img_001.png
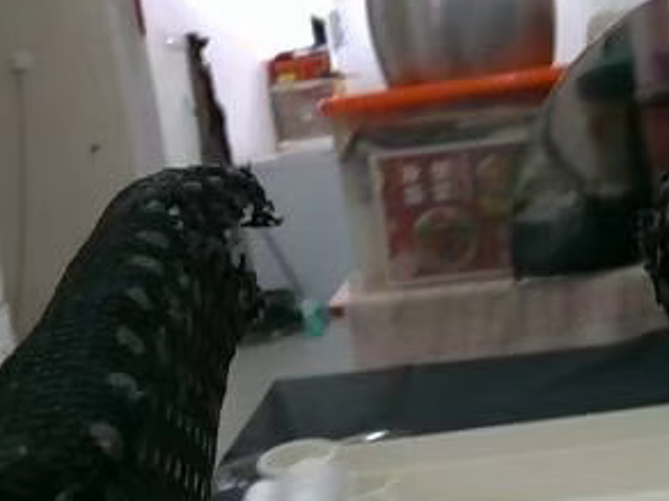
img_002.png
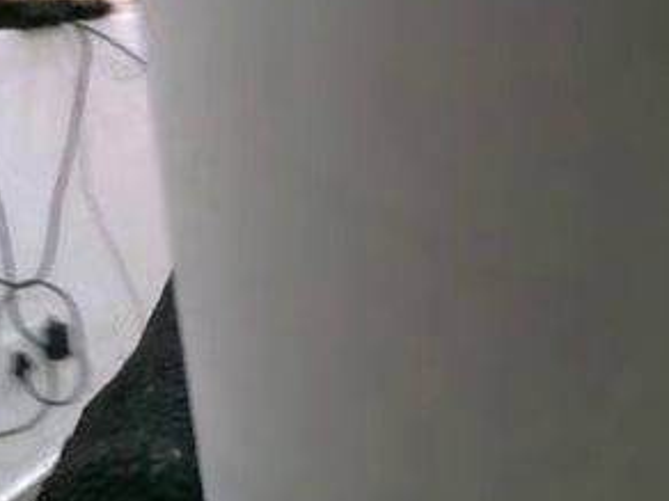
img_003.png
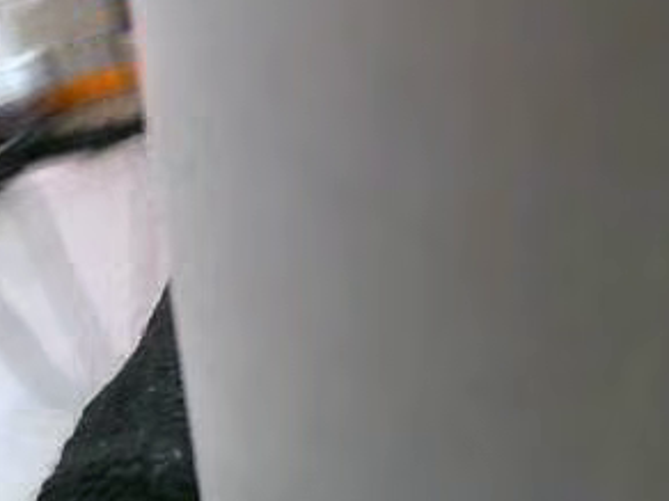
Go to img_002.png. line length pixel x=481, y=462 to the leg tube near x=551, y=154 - 0.7 inches
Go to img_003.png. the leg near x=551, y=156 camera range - 1.8 inches
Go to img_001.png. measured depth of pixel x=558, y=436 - 26.2 inches
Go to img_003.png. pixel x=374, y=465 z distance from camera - 2.2 inches
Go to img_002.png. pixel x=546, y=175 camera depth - 1.8 inches
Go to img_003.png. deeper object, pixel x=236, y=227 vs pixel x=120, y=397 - pixel x=120, y=397
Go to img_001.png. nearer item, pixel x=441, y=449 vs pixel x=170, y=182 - pixel x=170, y=182
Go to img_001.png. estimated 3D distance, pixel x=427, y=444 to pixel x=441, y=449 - 0.5 inches
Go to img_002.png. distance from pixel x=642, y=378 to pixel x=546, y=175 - 0.5 inches
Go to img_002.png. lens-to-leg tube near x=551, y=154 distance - 1.7 inches
